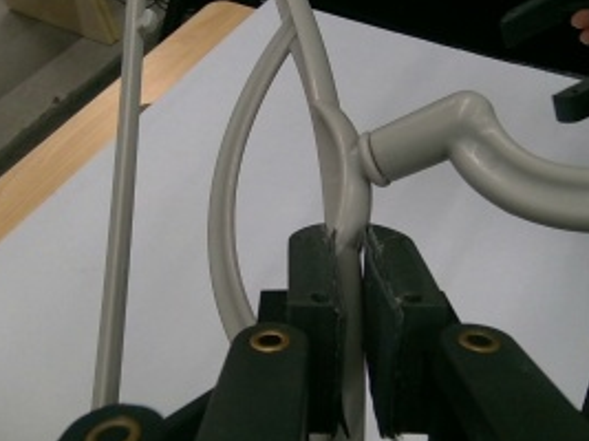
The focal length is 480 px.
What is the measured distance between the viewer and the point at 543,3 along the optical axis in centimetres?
33.8

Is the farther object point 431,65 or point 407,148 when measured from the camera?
point 431,65

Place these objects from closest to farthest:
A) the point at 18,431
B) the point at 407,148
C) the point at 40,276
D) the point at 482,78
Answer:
the point at 407,148 < the point at 18,431 < the point at 40,276 < the point at 482,78

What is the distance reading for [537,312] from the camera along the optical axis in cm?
36.7

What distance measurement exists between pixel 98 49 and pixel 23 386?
1566 mm

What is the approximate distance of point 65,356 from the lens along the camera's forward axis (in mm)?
379

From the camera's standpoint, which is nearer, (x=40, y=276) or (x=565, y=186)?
(x=565, y=186)

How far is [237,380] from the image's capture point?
0.06 m

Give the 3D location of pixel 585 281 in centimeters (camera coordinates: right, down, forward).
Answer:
(23.4, 4.9, 37.9)

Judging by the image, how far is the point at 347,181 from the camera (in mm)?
109

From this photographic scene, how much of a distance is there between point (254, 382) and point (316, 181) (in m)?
0.41

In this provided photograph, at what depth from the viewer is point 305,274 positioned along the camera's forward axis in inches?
3.30

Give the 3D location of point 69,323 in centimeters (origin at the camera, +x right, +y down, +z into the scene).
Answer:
(-18.8, 8.6, 39.6)

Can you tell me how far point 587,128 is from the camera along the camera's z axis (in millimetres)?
472

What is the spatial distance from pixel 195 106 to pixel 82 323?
0.27 m

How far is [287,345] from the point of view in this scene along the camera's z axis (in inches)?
2.64

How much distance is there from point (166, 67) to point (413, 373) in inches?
23.88
